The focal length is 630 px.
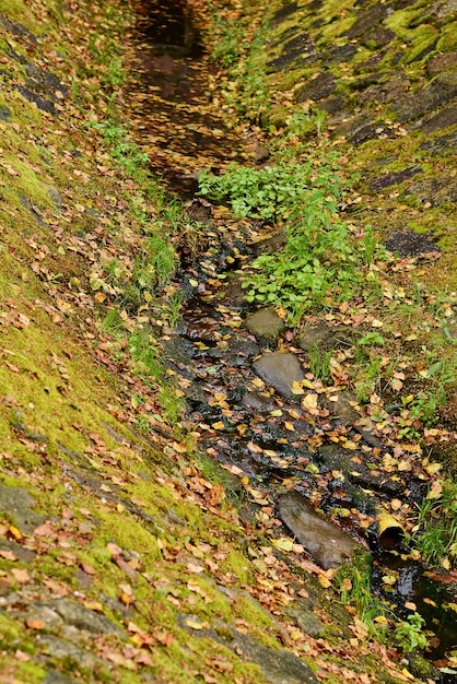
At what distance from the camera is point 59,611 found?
224 centimetres

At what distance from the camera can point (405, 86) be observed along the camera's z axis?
8.90 meters

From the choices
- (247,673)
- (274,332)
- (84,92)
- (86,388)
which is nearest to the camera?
(247,673)

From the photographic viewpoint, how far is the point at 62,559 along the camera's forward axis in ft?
8.27

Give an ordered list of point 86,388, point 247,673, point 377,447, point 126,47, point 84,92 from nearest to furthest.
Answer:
1. point 247,673
2. point 86,388
3. point 377,447
4. point 84,92
5. point 126,47

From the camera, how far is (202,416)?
17.7 ft

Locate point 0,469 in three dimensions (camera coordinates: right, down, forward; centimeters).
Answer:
(-101, 57, 280)

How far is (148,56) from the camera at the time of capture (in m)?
12.3

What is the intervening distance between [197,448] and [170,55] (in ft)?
33.6

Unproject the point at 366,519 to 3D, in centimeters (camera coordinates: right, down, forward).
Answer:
(108, 139, 492)

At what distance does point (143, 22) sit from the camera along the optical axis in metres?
14.2

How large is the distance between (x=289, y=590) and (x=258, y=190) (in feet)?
18.4

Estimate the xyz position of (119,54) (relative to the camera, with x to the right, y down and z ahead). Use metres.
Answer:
(-2.04, -5.41, 11.82)

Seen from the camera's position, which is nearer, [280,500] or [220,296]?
[280,500]

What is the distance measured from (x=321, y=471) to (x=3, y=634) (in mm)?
3561

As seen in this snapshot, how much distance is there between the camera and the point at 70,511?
2.86m

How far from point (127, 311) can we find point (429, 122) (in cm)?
492

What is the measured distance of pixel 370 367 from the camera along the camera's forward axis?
5.77 m

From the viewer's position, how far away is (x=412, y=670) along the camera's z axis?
153 inches

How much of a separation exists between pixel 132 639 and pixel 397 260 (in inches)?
208

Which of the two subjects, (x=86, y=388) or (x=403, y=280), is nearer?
(x=86, y=388)

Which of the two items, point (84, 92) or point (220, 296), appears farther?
point (84, 92)

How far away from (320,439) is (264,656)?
2598 millimetres
